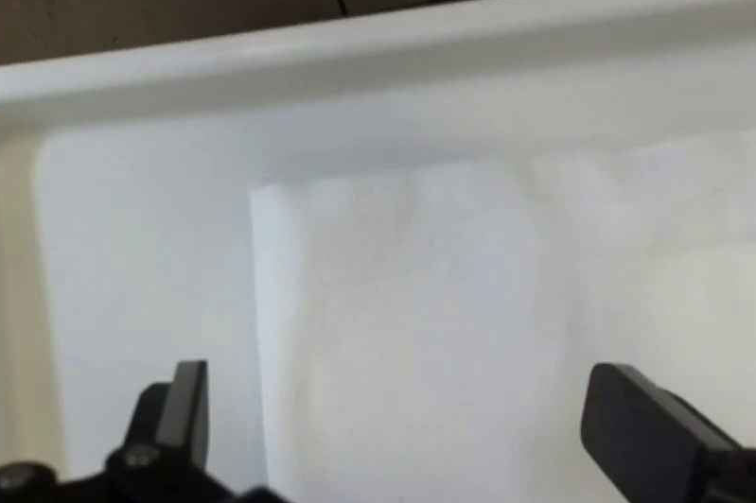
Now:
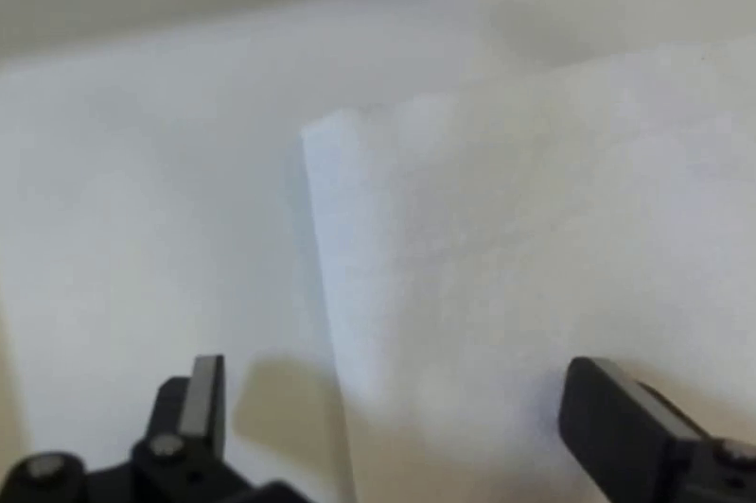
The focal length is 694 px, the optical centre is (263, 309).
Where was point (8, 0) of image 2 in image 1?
[69, 102]
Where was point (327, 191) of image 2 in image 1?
[266, 236]
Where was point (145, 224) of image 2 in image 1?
[145, 246]
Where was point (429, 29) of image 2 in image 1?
[343, 136]
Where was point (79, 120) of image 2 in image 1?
[108, 174]
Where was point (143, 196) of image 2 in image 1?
[145, 228]
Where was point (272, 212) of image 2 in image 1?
[228, 246]
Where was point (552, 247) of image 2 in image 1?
[411, 288]
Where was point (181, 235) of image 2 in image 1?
[167, 256]
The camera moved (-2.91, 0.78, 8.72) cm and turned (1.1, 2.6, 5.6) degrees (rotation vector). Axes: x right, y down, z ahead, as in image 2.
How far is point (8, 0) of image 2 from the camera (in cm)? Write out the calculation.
Same point in image 1: (69, 102)
Lens distortion: small
Corrected for the turn = (69, 102) rotated by (-1.1, -2.6, -5.6) degrees = (17, 135)
Shift in y = 135 - 0 = 135 px
Pixels from centre = 135 - 309 = -174 px
Depth = (focal length * move down - pixels from centre * move ahead) / shift = (694 * 0.78 - (-174) * 8.72) / 135 = (541.32 - (-1517.28)) / 135 = 2058.6 / 135 = 15.2 cm
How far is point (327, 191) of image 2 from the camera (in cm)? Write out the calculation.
Same point in image 1: (266, 236)
Lens distortion: small
Corrected for the turn = (266, 236) rotated by (-1.1, -2.6, -5.6) degrees = (228, 251)
Shift in x = 228 - 327 = -99 px
Pixels from centre = 228 - 263 = -35 px
Depth = (focal length * move right - pixels from centre * move ahead) / shift = (694 * (-2.91) - (-35) * 8.72) / (-99) = (-2019.54 - (-305.2)) / (-99) = -1714.34 / (-99) = 17.3 cm
